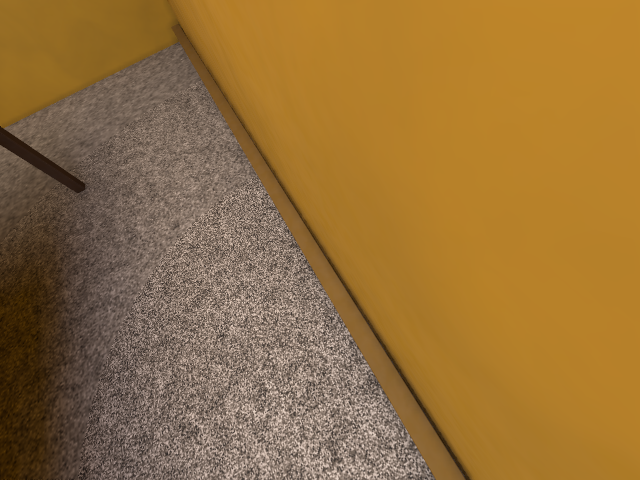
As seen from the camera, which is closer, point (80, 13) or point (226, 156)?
point (226, 156)

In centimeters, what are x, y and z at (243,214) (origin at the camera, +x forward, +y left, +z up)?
(142.4, 39.4, 13.1)

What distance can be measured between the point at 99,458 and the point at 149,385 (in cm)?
27.6

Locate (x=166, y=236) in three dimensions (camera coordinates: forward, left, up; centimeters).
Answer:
(145.1, 80.5, 1.8)

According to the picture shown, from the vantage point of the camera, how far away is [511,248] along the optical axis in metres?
0.127

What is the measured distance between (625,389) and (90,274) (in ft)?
6.105

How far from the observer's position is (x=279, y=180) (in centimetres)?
136.3

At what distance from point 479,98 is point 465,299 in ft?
0.468

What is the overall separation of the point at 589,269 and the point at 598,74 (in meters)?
0.064

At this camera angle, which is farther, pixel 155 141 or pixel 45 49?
pixel 45 49

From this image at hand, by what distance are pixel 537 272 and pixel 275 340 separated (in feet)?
3.595

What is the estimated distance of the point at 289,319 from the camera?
1136 millimetres

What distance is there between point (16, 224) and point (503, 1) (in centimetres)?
252.7

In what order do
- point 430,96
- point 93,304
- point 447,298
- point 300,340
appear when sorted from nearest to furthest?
point 430,96
point 447,298
point 300,340
point 93,304

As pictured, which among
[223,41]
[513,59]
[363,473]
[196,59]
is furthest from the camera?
[196,59]

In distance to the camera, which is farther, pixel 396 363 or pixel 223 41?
pixel 396 363

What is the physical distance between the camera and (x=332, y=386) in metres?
0.998

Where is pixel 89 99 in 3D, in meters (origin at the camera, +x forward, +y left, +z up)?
(2.240, 1.867, 1.138)

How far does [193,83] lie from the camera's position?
206.7cm

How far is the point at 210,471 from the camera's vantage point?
3.112 ft

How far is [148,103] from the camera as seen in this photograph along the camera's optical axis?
2055 millimetres

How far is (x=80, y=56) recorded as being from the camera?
2183 millimetres

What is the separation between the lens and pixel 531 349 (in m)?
0.155
